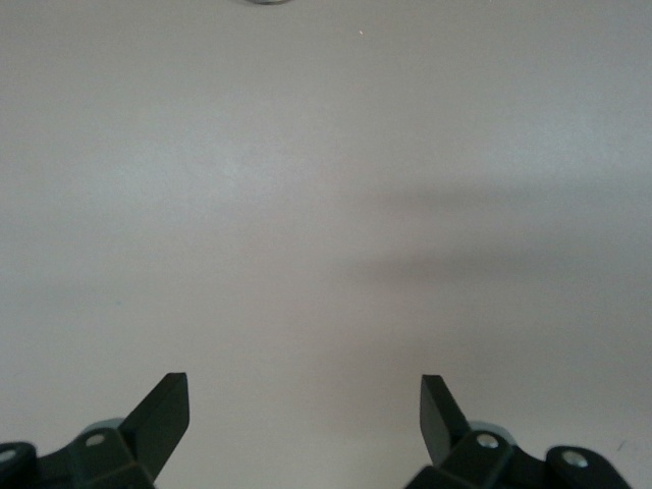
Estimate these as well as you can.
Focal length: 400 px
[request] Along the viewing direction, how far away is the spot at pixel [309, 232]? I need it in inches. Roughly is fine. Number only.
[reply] 21
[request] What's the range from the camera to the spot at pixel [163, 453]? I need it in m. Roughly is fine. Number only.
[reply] 0.12
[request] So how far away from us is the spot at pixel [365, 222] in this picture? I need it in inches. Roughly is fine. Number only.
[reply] 21
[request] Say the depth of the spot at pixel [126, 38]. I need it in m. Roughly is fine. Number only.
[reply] 0.52
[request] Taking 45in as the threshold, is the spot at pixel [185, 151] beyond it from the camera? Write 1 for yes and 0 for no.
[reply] 0
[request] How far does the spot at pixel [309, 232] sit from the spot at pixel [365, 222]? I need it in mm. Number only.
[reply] 78
